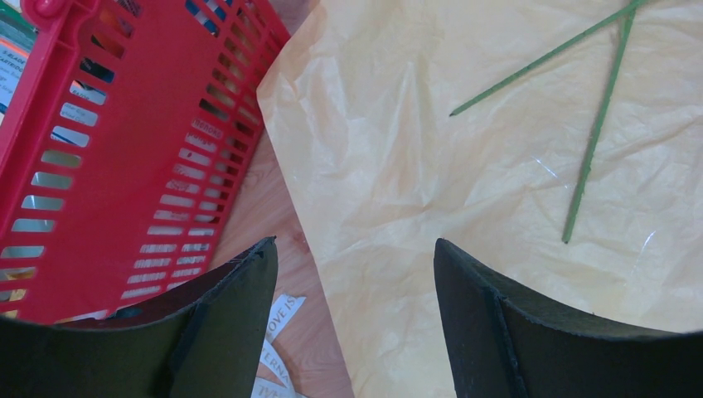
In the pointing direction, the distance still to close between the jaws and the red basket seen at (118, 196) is 10 cm.
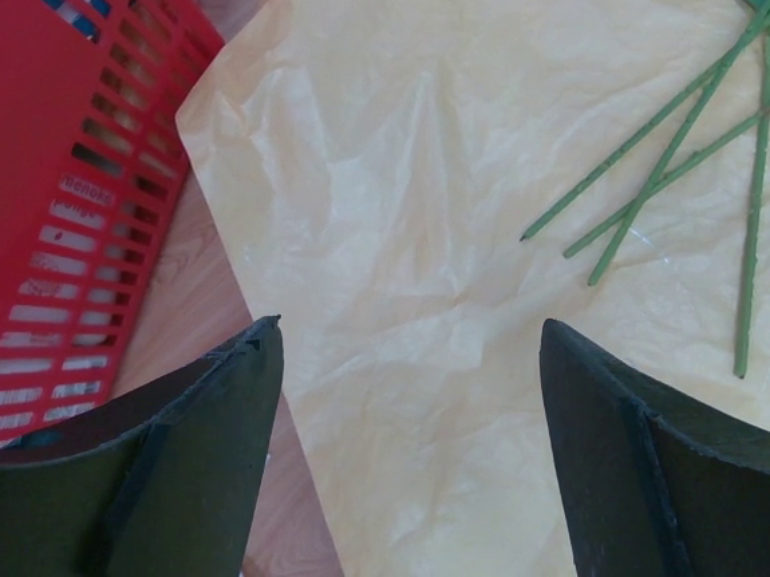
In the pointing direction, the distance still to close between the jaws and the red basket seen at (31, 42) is 17 cm.
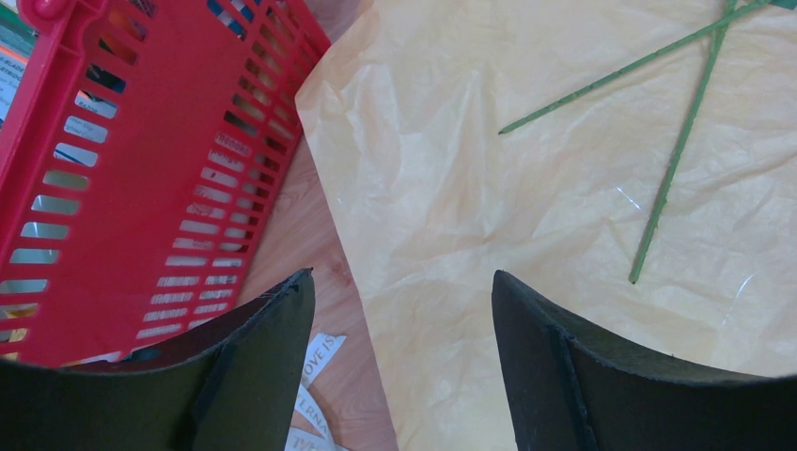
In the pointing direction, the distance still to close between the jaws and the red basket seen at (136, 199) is 10 cm.
